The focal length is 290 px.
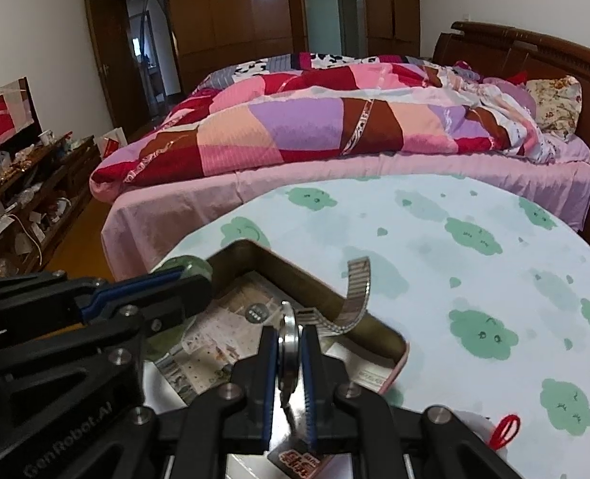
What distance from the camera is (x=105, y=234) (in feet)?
2.35

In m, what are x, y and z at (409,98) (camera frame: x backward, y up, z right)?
(-0.879, 0.497, 0.397)

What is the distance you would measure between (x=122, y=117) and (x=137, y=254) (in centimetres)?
291.9

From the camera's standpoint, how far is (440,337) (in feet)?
0.64

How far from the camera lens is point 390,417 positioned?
0.06m

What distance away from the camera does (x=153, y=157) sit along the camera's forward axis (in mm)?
727

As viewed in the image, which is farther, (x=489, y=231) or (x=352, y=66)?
(x=352, y=66)

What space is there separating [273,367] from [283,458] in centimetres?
9.5

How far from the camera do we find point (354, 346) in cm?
19.4

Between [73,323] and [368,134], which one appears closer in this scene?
[73,323]

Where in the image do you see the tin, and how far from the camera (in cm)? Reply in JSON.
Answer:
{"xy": [342, 303], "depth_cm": 17.9}

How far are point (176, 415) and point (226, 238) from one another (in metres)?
0.23

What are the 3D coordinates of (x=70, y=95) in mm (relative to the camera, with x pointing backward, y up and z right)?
(-1833, 1372, -2019)

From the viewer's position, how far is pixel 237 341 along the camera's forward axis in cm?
20.1

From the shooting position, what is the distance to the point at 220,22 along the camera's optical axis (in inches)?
90.56

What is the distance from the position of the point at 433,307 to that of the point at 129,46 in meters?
4.21

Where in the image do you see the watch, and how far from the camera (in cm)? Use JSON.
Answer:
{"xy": [289, 341], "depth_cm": 10.5}

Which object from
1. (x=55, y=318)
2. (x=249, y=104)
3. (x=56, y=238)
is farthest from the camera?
(x=56, y=238)

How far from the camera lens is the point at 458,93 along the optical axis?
1.00 metres
